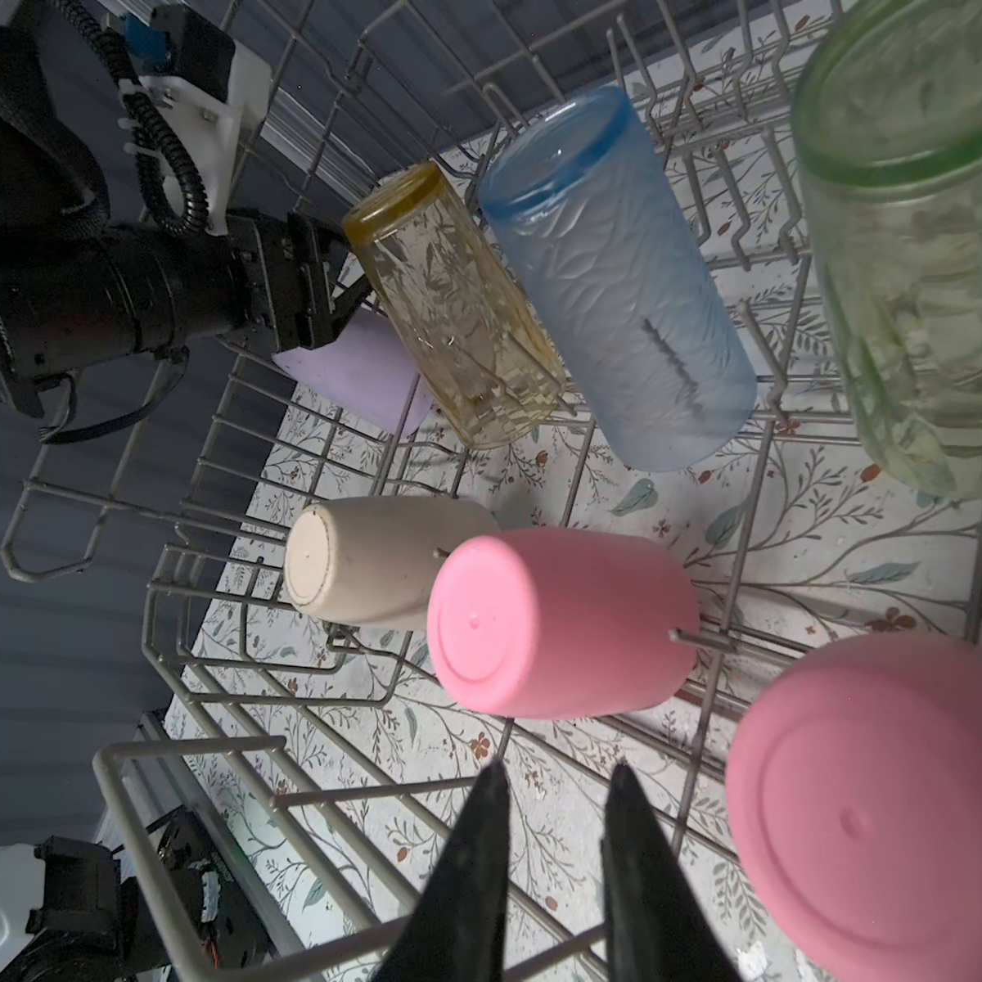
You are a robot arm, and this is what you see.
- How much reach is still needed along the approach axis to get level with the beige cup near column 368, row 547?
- Around 17.5 cm
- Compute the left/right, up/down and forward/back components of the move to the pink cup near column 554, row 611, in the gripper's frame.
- Left 0.3 cm / down 3.9 cm / forward 9.4 cm
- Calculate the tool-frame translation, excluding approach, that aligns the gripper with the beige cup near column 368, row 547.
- Left 10.0 cm / down 6.6 cm
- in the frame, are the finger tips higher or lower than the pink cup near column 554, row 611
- Lower
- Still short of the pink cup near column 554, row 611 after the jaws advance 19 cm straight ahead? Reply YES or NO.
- NO
